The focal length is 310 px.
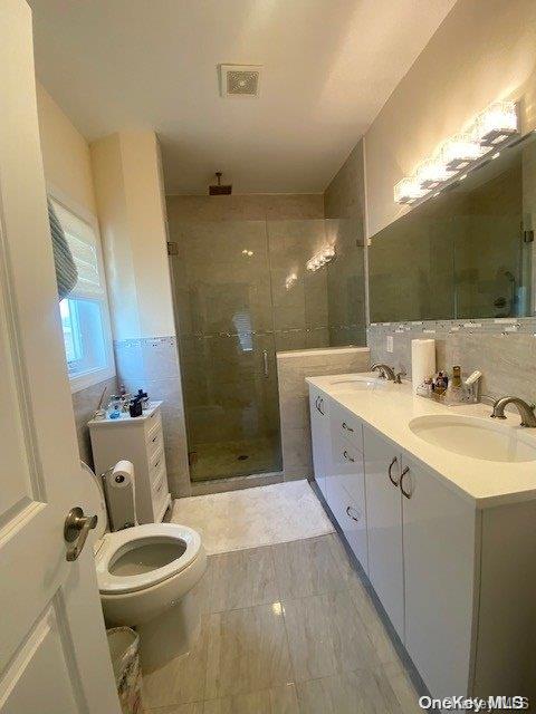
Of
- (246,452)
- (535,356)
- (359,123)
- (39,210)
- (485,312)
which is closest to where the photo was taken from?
(39,210)

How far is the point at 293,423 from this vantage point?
2445 mm

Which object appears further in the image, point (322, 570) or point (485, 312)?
point (322, 570)

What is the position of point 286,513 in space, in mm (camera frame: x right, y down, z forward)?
(126, 1069, 2115)

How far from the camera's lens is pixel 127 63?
1.53m

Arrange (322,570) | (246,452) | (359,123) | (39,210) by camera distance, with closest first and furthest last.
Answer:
(39,210), (322,570), (359,123), (246,452)

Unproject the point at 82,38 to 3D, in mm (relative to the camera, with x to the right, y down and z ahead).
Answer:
(-832, -1426, 1389)

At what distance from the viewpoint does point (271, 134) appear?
7.05ft

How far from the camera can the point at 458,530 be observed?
80 centimetres

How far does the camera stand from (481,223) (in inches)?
53.1

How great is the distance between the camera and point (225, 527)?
2.04m

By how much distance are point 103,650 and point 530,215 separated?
1.84 metres

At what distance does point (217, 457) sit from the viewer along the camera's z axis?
2.79 m

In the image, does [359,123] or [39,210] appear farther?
[359,123]

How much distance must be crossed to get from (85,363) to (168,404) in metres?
0.62

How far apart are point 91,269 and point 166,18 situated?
4.49ft

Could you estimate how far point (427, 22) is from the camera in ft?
4.63

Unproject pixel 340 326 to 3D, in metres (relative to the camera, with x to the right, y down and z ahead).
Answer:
(0.66, -0.28, 2.86)

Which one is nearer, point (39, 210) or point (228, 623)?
point (39, 210)

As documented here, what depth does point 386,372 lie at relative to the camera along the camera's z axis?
6.66ft

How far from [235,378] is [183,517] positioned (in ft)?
3.97

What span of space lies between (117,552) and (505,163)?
2.27 meters

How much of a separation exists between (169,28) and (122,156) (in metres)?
0.89
